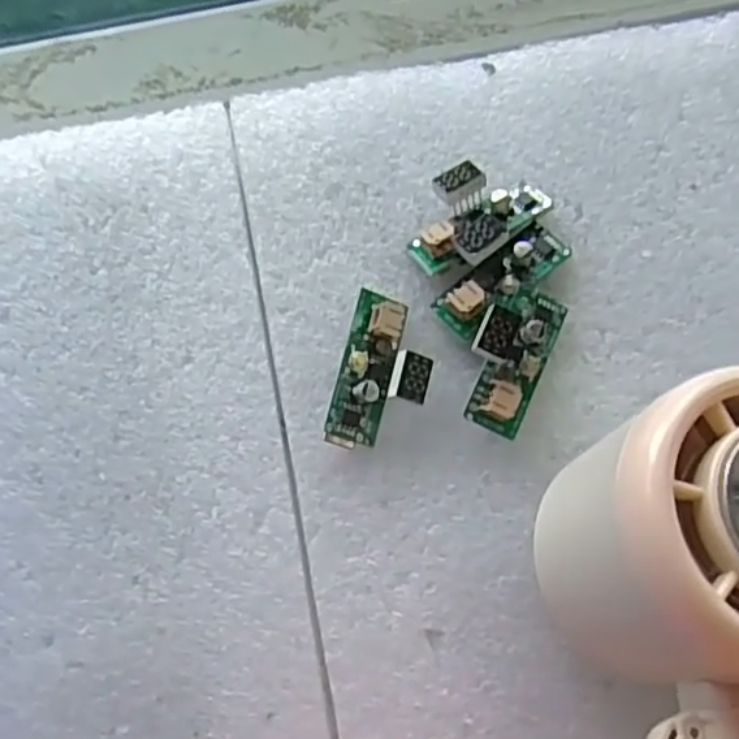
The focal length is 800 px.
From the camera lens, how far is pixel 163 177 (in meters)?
0.219

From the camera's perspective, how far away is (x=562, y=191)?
0.713ft

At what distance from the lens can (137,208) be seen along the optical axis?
0.217 meters

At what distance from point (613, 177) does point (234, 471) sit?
0.423 feet

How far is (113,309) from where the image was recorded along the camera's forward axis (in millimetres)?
211

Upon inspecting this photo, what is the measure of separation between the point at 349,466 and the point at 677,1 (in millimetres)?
201

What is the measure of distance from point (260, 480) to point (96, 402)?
0.047 meters

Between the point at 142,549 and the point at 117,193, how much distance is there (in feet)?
0.316

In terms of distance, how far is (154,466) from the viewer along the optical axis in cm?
20.0

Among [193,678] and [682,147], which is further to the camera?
[682,147]

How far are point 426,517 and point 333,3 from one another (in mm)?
184

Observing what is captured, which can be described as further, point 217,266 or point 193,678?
point 217,266

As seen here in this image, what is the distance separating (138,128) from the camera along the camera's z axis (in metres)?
0.224

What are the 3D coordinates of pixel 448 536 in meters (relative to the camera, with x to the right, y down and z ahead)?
(0.019, 0.041, 0.193)

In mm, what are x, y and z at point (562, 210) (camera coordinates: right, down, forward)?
(53, -43, 216)

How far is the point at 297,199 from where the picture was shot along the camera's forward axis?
0.216m

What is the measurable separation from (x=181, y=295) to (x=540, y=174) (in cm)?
10.3

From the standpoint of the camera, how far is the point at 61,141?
22.4 cm

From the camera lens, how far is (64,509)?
197mm

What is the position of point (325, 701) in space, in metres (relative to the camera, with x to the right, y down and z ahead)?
(-0.010, 0.077, 0.183)

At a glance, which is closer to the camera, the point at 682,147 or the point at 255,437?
the point at 255,437
